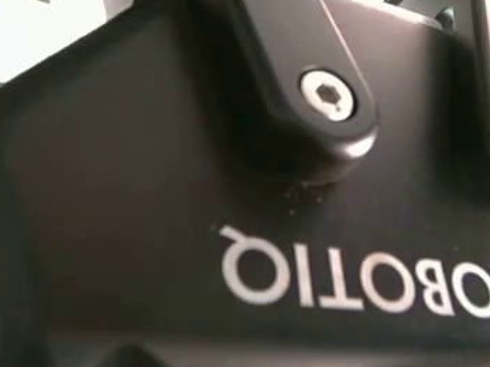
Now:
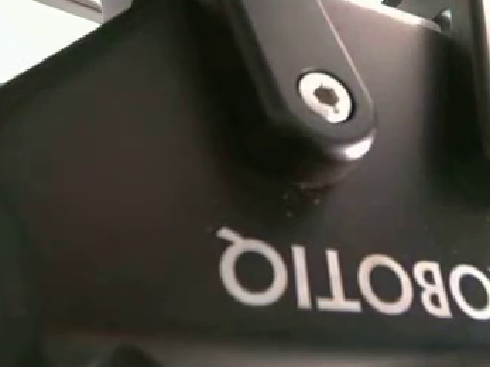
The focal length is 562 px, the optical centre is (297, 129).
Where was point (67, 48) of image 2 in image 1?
on the gripper
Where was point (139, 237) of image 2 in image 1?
on the gripper
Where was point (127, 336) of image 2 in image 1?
on the gripper
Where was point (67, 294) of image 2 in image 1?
on the gripper
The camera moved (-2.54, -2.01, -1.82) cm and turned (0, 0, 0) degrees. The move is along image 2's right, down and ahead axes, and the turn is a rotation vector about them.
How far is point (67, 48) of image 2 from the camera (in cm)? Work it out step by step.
Same point in image 1: it moves with the camera, so can't triangulate
Depth ~ 7.6 cm
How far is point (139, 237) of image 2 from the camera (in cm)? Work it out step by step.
Same point in image 1: it moves with the camera, so can't triangulate
Depth ~ 6.4 cm
